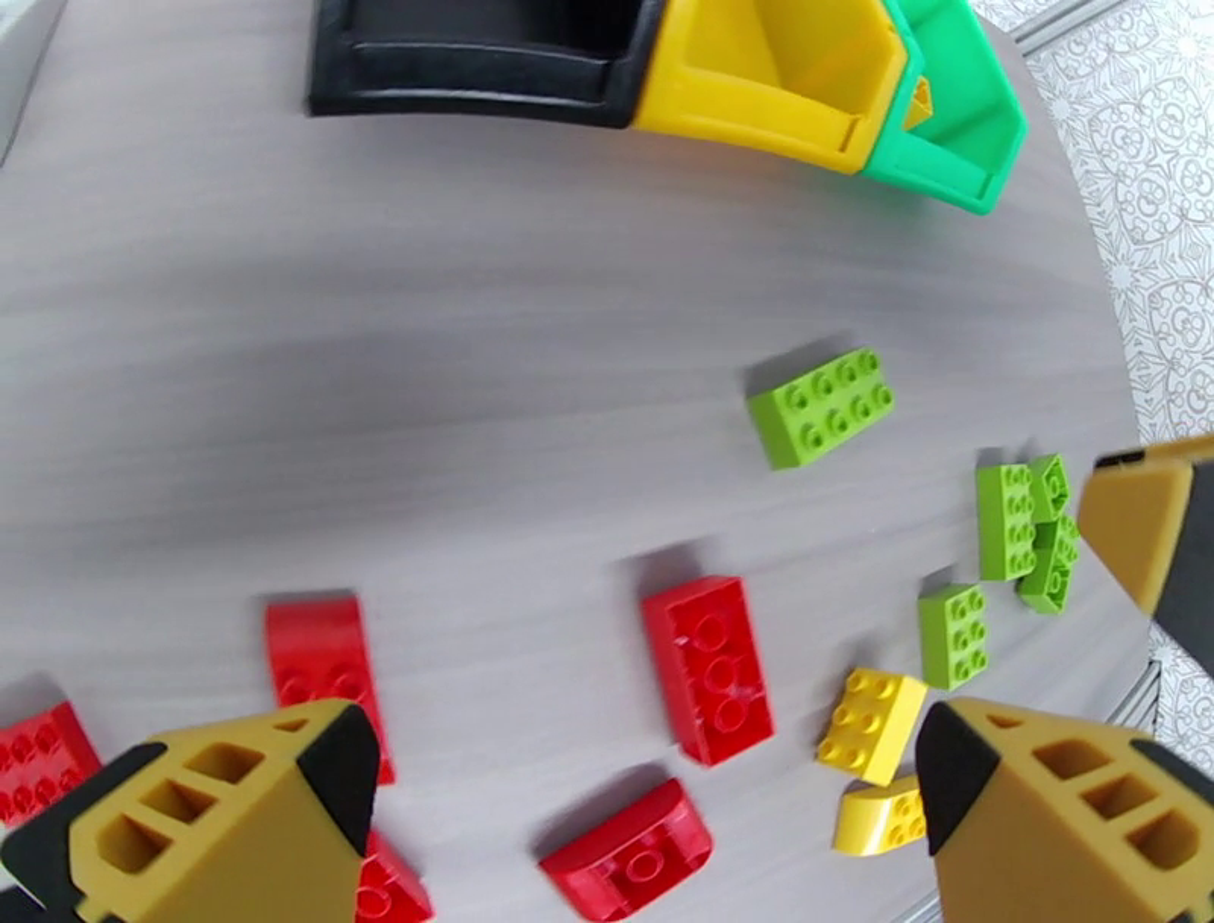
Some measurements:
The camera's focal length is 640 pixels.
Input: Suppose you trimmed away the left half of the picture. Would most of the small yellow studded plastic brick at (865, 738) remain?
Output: Yes
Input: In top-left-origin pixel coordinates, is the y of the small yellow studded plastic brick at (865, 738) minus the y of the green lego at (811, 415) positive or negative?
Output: Positive
